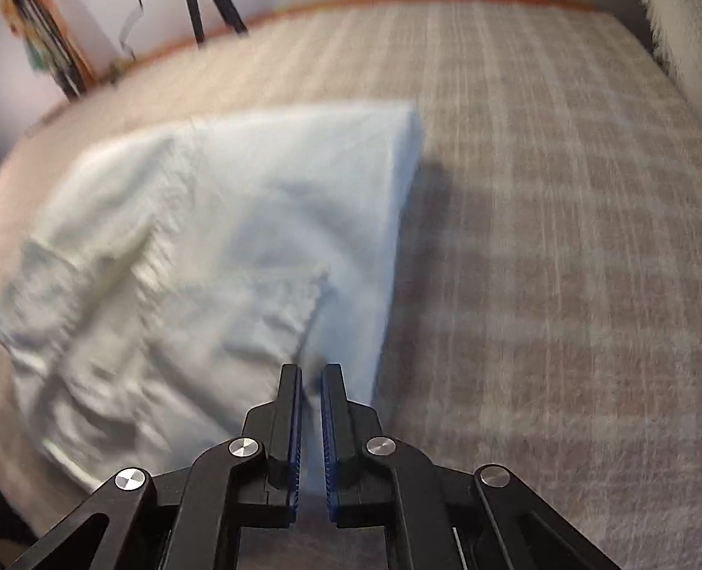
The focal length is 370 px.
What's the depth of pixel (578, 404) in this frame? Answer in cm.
Around 12.7 cm.
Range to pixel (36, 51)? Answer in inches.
Around 15.6 in.
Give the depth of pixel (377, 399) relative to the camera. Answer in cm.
Around 14.5 cm.
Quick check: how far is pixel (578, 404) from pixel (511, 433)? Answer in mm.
Around 33 mm.
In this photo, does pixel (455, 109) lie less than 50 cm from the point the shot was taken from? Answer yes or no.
Yes.
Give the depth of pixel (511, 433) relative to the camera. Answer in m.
Around 0.127 m.
